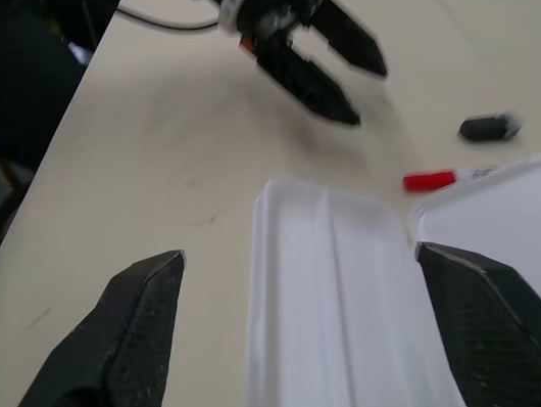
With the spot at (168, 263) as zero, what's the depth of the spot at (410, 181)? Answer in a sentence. The distance from the camera to the spot at (410, 181) minus the distance to the spot at (168, 263) comes out to 17.8 centimetres.
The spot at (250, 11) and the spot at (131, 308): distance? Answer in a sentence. The 3D distance between the spot at (250, 11) and the spot at (131, 308) comes to 24.0 centimetres.
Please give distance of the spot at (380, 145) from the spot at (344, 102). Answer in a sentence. In the real scene, the spot at (380, 145) and the spot at (344, 102) are separated by 5.1 centimetres, point to point.
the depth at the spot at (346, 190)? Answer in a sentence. The photo places the spot at (346, 190) at a depth of 27.1 centimetres.
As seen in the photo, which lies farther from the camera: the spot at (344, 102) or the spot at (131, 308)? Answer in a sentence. As for the spot at (344, 102) and the spot at (131, 308), the farther away is the spot at (344, 102).
